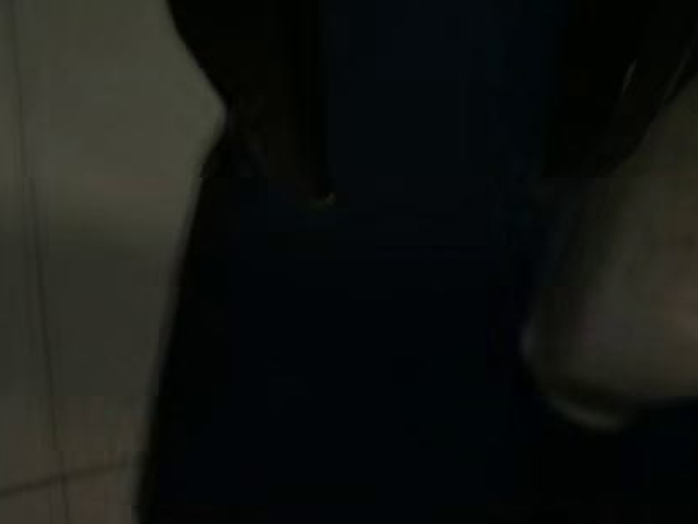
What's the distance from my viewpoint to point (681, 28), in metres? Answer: Roughly 0.067 m
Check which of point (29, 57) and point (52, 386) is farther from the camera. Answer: Point (29, 57)
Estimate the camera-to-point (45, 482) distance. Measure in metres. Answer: Roughly 0.702 m
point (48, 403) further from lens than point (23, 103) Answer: Nope
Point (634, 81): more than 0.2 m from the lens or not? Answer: Nope
